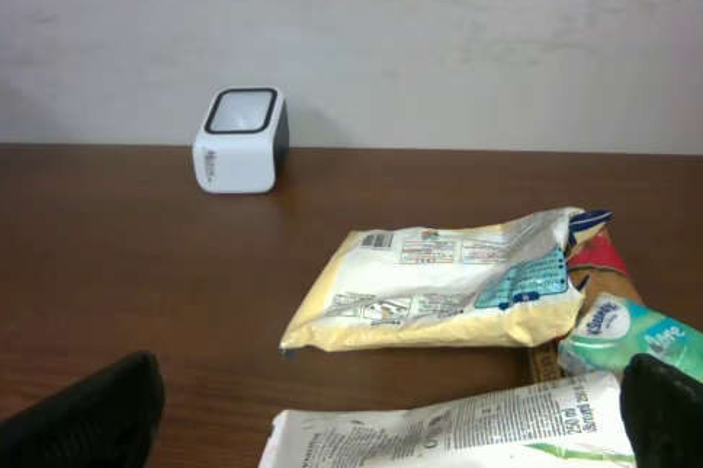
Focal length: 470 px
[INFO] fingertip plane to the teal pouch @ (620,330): 5.0 in
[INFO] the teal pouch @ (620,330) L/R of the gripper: Right
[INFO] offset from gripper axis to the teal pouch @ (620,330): Right: 4.8 in and down: 3.6 in
